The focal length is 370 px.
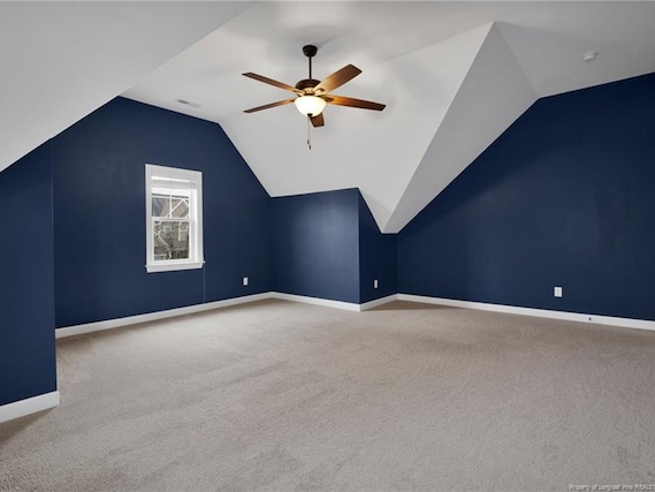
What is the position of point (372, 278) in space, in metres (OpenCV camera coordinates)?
(0.71, 0.51, 5.94)

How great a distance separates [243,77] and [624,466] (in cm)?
454

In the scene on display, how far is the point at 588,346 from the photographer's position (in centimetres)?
375

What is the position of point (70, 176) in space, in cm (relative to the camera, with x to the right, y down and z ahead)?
(-302, -81, 438)

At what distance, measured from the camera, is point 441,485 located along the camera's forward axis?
1.74 metres

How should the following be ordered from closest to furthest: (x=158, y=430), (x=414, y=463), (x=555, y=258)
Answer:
(x=414, y=463) < (x=158, y=430) < (x=555, y=258)

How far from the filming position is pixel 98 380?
302cm

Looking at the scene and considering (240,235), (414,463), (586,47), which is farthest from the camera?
(240,235)

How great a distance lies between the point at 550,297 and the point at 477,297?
3.15 ft

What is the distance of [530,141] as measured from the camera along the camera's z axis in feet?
16.7

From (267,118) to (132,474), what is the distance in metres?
4.49

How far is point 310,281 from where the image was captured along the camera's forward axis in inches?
249

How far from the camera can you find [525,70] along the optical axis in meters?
4.23

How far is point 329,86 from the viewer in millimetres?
3326

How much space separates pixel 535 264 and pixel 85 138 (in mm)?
5977

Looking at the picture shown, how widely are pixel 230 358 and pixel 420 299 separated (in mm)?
3653

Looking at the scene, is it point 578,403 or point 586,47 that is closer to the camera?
point 578,403

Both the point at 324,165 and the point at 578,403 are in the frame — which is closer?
the point at 578,403

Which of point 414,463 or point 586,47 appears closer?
point 414,463

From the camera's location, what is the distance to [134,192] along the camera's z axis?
4.93 m

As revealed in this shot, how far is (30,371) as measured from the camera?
97.9 inches

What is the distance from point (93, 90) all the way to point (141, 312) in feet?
12.6

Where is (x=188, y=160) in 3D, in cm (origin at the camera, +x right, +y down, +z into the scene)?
(-207, -126, 553)
